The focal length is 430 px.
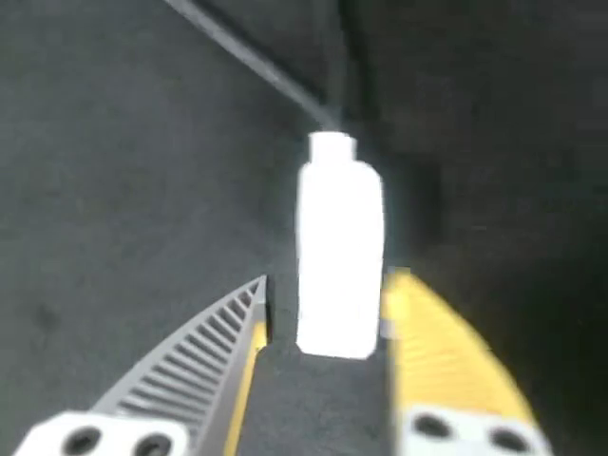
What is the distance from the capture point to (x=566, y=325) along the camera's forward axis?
0.134 metres

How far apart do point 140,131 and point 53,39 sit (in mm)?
38

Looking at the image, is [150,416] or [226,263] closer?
[150,416]

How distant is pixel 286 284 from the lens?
0.144 meters

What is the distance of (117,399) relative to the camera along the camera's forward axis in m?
0.081

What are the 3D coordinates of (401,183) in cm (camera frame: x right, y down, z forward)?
(3.3, -1.2, 13.2)

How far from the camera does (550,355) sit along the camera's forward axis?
0.137 meters

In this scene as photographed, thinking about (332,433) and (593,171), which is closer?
(593,171)

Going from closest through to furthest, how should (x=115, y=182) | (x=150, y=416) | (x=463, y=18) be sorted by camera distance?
(x=150, y=416), (x=463, y=18), (x=115, y=182)

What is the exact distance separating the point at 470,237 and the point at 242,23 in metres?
0.093

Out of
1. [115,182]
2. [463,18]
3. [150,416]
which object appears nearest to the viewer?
[150,416]

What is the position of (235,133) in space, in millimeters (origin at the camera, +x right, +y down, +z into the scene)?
(-18, -28, 135)

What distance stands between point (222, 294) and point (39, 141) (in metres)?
0.079

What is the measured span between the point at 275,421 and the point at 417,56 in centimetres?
13.0

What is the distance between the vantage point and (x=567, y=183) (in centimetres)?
12.6

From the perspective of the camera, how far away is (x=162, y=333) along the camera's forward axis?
0.505ft

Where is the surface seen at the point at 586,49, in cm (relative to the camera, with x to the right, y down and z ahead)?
(8.0, -4.7, 11.7)

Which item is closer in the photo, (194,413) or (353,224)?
(194,413)

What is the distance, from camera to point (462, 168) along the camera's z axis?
0.128 meters

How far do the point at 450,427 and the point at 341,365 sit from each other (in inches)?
2.98

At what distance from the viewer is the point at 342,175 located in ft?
0.399

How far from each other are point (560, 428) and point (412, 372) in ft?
0.295

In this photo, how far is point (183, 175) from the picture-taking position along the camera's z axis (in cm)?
14.0
